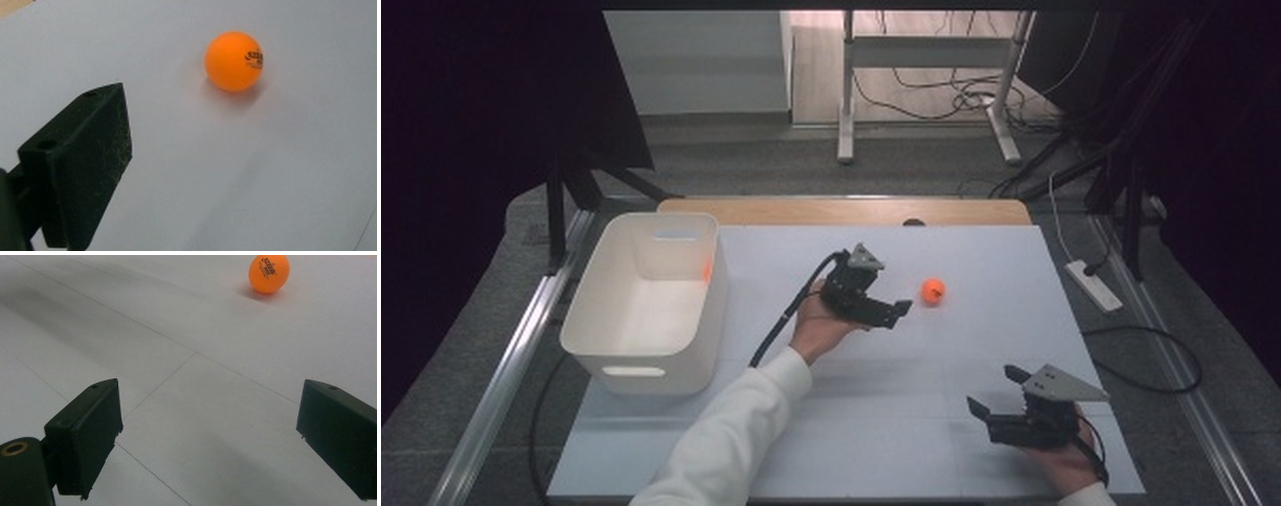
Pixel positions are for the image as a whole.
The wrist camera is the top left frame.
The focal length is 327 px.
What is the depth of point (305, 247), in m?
0.180
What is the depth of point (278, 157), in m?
0.209
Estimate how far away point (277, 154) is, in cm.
21.0
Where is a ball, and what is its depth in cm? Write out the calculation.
Pixel: (235, 62)
Endpoints: (234, 32), (234, 93)
Size in pixels = 93 - 32 = 61 px
Actual size ≈ 4.0 cm
Depth = focal length × actual size / size in pixels = 327 × 4.0 / 61 = 21.4 cm
